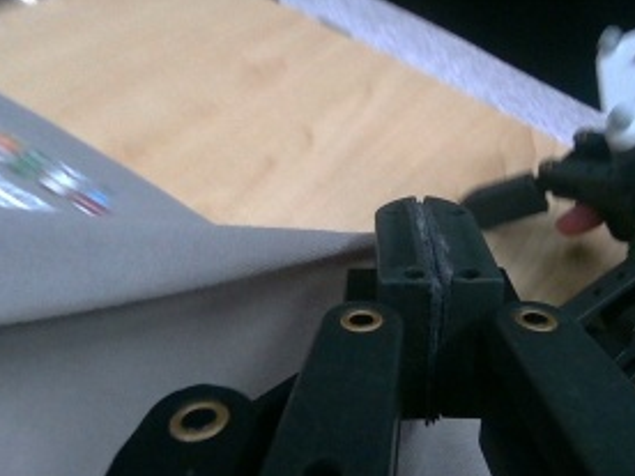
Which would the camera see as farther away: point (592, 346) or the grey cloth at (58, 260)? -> The grey cloth at (58, 260).
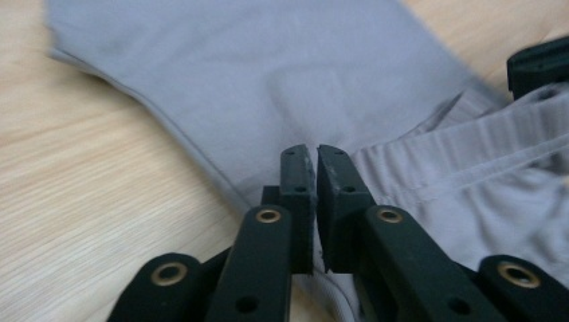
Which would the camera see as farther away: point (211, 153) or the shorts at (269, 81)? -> The shorts at (269, 81).
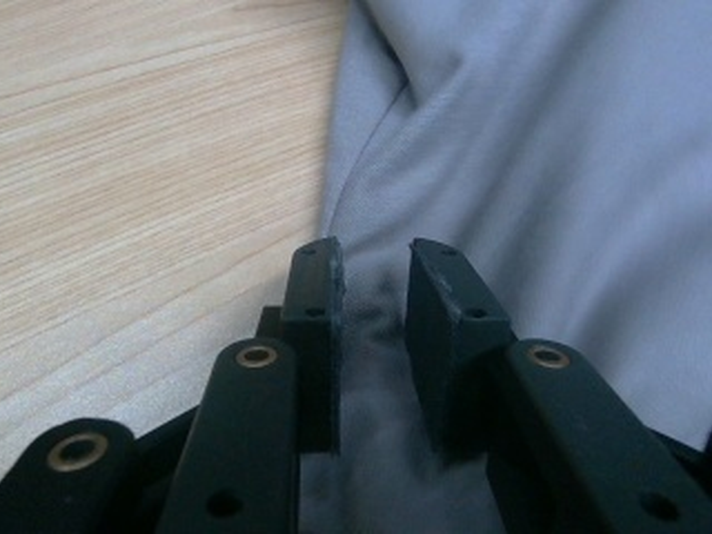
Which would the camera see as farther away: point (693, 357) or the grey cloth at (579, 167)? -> The grey cloth at (579, 167).
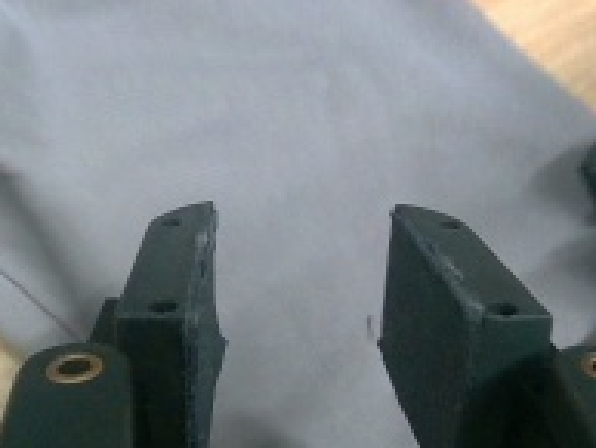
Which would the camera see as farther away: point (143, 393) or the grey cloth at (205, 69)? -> The grey cloth at (205, 69).
